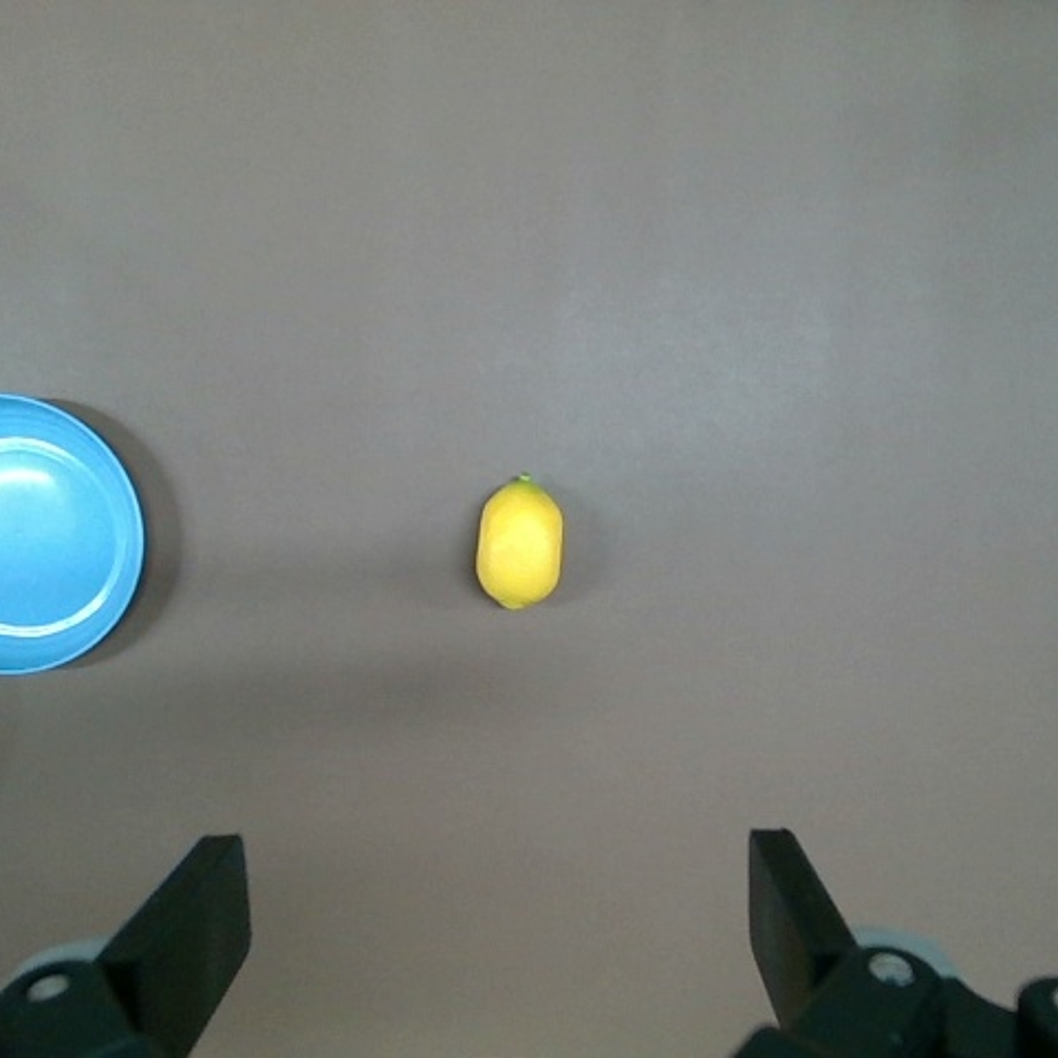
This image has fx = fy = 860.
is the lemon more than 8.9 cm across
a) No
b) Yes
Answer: a
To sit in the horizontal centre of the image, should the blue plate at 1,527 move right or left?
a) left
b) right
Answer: b
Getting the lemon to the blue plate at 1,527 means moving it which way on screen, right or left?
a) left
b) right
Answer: a
